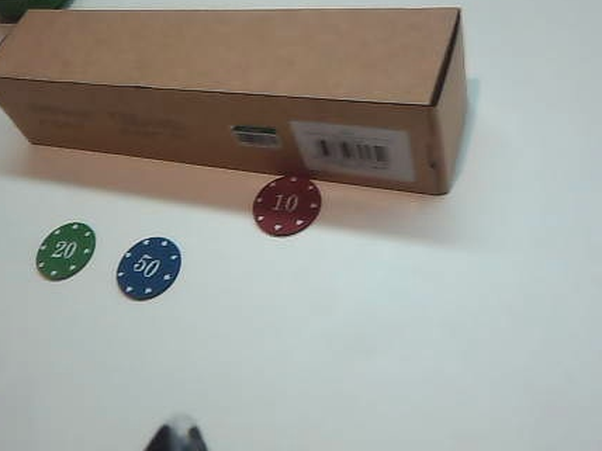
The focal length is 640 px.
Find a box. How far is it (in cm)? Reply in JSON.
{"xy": [348, 96], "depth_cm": 29.9}
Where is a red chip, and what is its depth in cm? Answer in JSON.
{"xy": [289, 203], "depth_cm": 35.5}
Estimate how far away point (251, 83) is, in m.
0.325
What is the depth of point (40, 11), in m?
0.432
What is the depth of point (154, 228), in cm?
37.6
